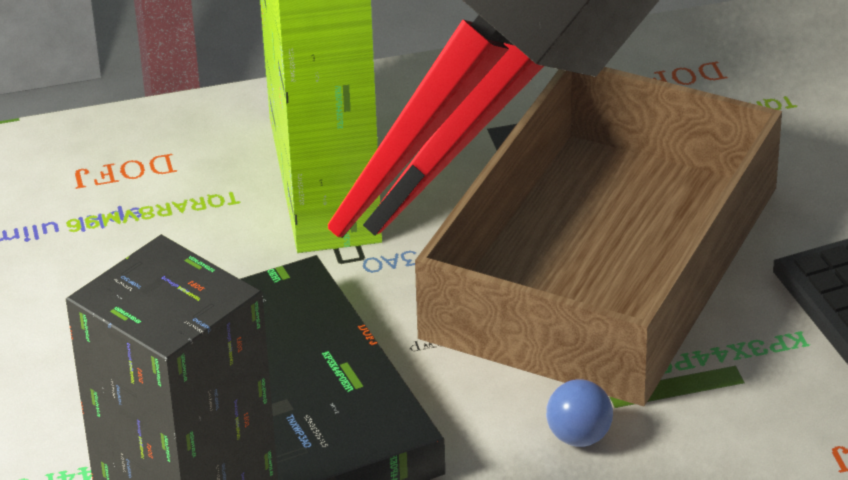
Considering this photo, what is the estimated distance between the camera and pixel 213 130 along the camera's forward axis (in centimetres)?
179.1

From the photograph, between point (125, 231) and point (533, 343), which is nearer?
point (533, 343)

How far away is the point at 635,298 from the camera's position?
163.4 centimetres

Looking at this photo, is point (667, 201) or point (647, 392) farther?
point (667, 201)

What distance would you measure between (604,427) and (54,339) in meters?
0.36

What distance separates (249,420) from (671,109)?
0.49 m

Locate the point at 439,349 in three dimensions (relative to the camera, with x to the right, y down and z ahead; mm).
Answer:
(10, 68, 1605)

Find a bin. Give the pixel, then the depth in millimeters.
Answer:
(599, 230), 1688 millimeters

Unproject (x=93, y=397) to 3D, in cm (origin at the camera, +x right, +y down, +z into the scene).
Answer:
(-17.2, 8.2, 133.7)

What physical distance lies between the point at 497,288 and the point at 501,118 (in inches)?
10.38

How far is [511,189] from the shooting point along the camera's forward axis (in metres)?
1.69

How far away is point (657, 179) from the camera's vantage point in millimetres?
1729

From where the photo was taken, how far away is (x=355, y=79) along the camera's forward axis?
160.3 cm

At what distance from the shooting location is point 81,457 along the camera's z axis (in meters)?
1.54

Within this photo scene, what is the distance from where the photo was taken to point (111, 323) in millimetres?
1287

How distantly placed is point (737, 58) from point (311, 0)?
0.41 m

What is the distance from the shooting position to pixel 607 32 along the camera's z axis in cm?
107.9

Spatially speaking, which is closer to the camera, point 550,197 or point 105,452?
point 105,452
